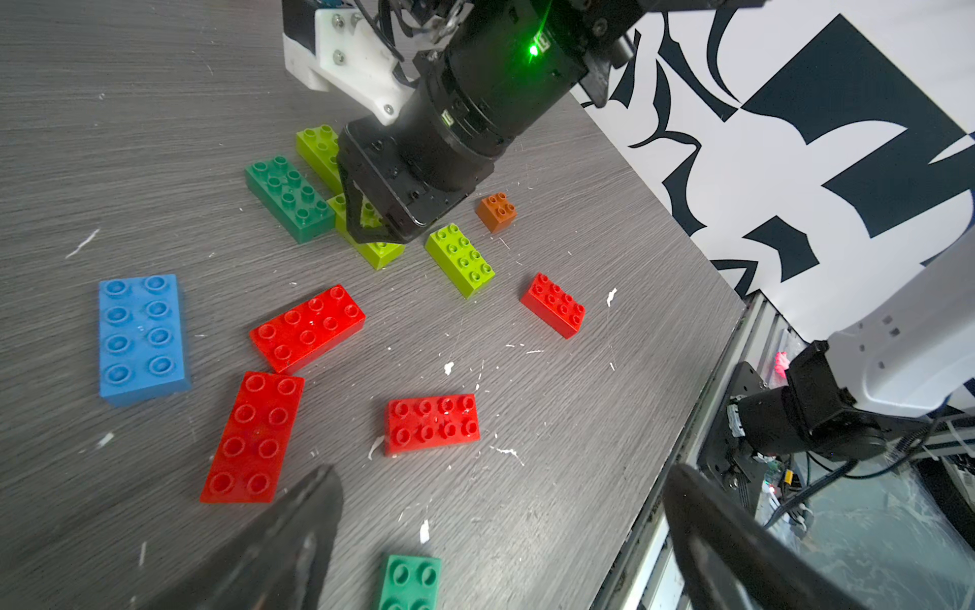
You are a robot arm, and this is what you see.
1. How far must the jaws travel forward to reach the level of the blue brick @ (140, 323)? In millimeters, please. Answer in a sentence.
In the gripper's forward direction, the gap from the tips to the blue brick @ (140, 323) measures 98 mm.
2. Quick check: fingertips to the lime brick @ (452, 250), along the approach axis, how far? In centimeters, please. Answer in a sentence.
The along-axis distance from the fingertips to the lime brick @ (452, 250) works out to 23.1 cm.
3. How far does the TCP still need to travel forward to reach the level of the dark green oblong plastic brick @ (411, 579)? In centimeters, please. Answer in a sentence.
Projected onto the approach axis, the distance from the fingertips to the dark green oblong plastic brick @ (411, 579) comes to 4.0 cm.
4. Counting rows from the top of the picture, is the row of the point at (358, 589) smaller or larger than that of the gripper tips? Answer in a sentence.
The row number is larger for the point at (358, 589).
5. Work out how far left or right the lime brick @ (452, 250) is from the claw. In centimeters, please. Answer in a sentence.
Lining my fingers up with the lime brick @ (452, 250) takes a sideways move of 4.0 cm left.
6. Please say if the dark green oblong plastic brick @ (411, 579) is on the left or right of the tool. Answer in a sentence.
The dark green oblong plastic brick @ (411, 579) is positioned to the gripper's left.
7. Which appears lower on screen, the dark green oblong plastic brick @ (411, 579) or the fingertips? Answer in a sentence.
The dark green oblong plastic brick @ (411, 579) is lower in the picture.
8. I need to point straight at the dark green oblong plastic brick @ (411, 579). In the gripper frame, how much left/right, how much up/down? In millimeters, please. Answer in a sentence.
Aligning the claw with the dark green oblong plastic brick @ (411, 579) in gripper coordinates takes 47 mm left and 130 mm down.
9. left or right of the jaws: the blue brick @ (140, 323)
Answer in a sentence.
The blue brick @ (140, 323) is positioned to the gripper's left.
